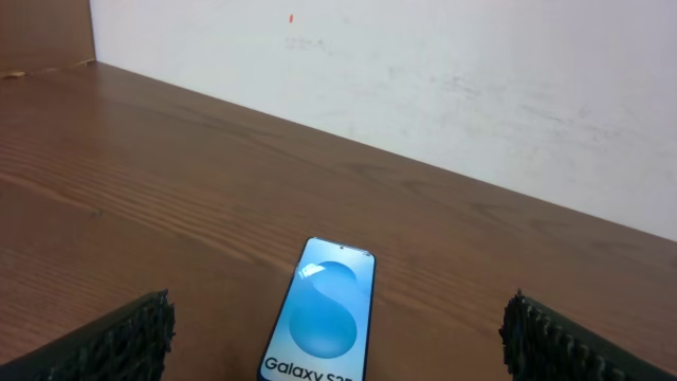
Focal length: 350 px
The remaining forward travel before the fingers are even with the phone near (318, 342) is 11.4 cm.
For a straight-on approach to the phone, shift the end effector 1.6 cm left and 14.7 cm down.
